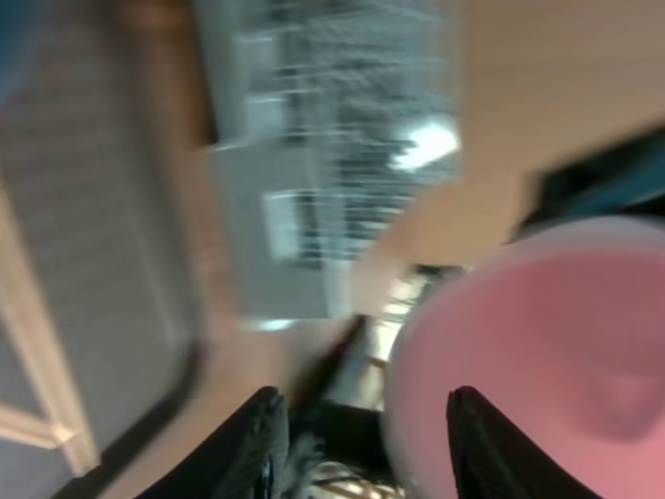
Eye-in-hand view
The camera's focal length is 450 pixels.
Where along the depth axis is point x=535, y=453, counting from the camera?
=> 0.062 meters
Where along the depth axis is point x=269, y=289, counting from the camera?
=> 0.379 meters
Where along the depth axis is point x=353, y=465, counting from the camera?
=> 0.491 meters
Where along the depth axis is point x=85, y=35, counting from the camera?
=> 0.261 meters
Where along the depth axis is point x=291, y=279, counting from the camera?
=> 0.368 meters
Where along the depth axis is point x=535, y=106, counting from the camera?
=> 0.781 meters
